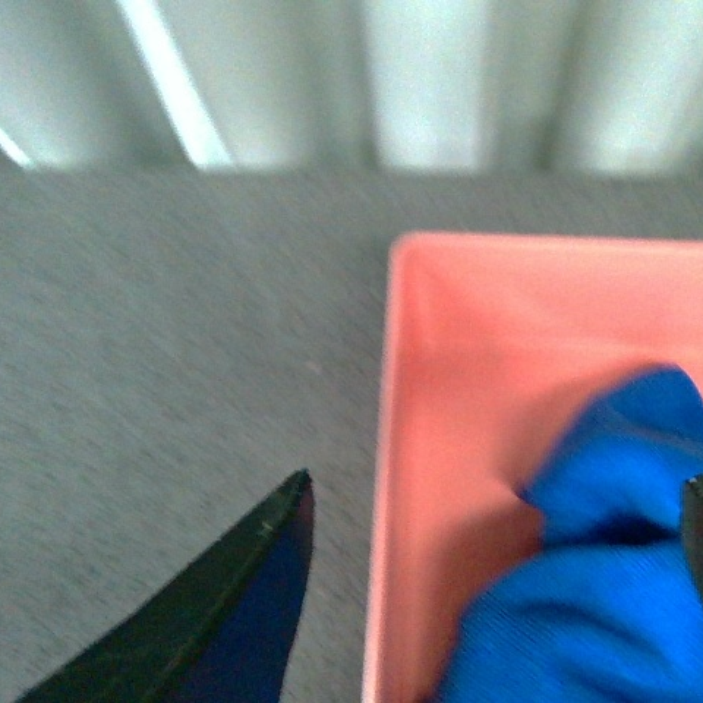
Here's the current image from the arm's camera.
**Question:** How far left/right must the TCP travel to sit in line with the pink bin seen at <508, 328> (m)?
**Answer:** Right: 0.035 metres.

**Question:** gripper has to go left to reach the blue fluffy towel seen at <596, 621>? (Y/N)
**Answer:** N.

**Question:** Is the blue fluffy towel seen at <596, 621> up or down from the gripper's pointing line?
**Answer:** Down.

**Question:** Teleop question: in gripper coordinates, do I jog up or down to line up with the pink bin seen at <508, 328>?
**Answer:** Down.

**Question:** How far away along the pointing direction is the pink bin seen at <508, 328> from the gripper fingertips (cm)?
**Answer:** Approximately 25.7 centimetres.

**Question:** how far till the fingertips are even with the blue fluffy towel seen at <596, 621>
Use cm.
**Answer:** Approximately 8.4 centimetres.

